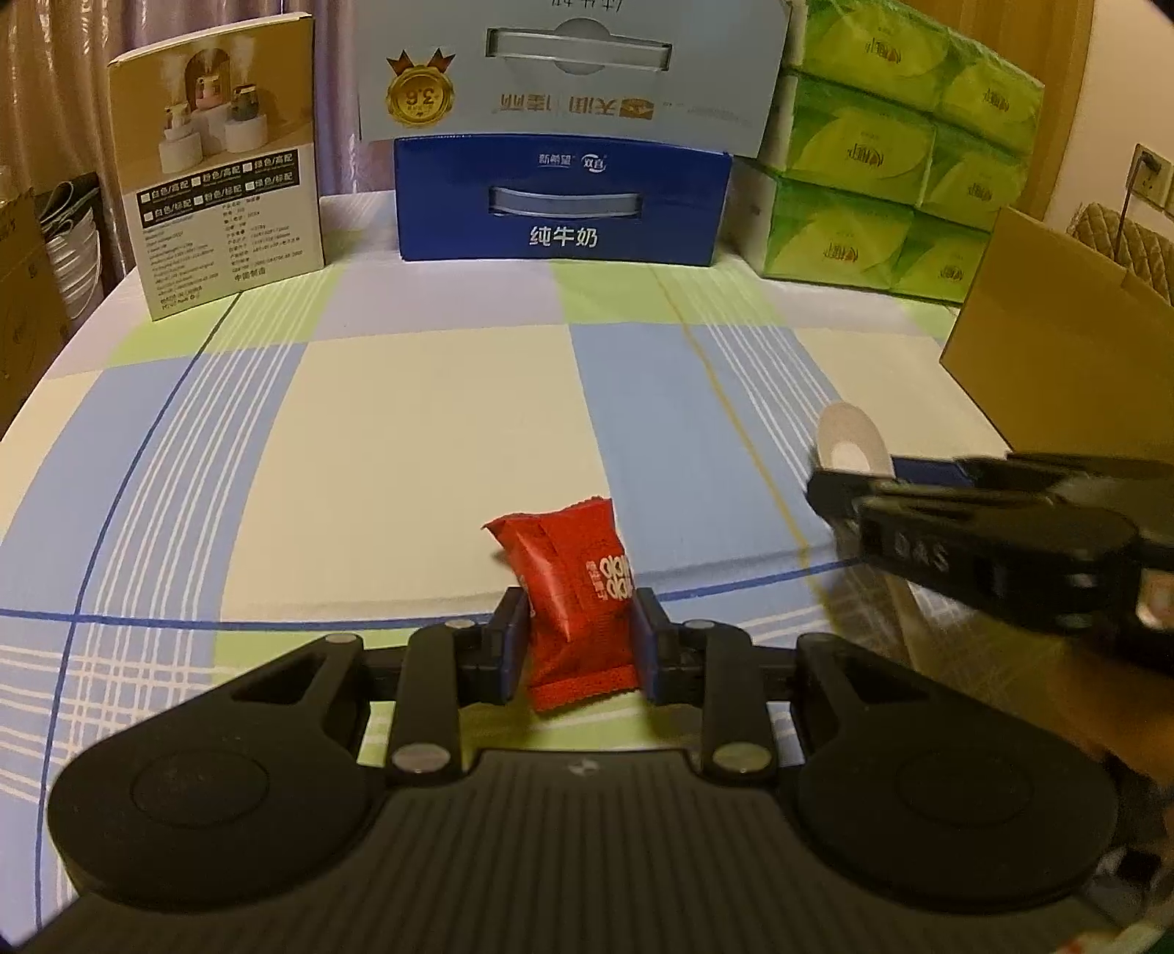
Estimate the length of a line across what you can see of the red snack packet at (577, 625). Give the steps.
Actual span ~ 5.7 cm
Endpoints: (547, 512), (597, 698)
Span in pixels = sqrt((597 - 547)**2 + (698 - 512)**2) = 193 px
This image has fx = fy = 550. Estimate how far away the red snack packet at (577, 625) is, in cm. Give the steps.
Distance from the camera = focal length * actual span / span in pixels = 550 * 5.7 / 193 = 16.2 cm
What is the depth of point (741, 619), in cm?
17.8
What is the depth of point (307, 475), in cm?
20.3
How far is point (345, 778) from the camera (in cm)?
5.3
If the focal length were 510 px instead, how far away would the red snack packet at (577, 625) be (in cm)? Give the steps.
Distance from the camera = focal length * actual span / span in pixels = 510 * 5.7 / 193 = 15.1 cm
